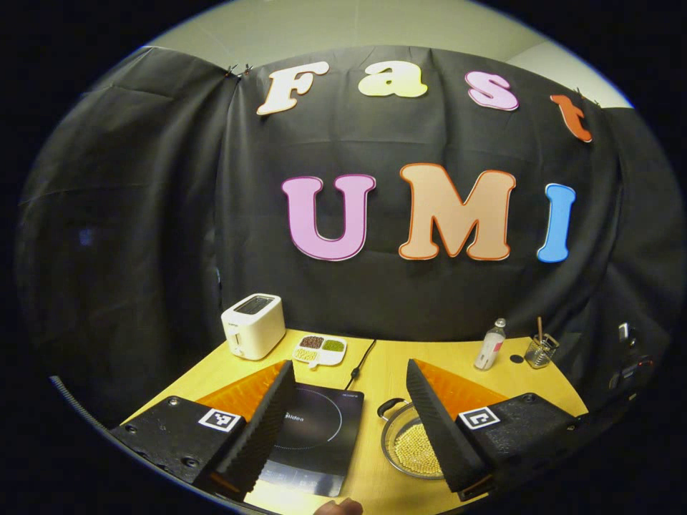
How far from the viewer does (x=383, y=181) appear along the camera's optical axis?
1.987 feet

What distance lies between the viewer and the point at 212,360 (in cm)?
54.6

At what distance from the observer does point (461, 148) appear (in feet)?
1.713

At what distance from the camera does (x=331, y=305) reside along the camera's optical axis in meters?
0.737

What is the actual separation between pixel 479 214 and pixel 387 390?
0.581 meters

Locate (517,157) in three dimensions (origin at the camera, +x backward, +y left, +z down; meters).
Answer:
(-0.470, -0.510, -0.346)

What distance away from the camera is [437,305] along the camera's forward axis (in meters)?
0.639

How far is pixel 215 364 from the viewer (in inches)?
20.80

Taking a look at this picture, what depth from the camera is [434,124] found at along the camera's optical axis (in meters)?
0.520

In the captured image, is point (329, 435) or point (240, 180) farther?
point (240, 180)

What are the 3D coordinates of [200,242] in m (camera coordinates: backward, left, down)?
(-0.732, 0.530, -0.065)

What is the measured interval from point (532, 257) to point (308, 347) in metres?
0.767

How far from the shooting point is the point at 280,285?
0.767 metres

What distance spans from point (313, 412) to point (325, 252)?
499mm

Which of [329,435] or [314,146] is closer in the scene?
[329,435]

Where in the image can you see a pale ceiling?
(357, 25)

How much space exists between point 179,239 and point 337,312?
621mm
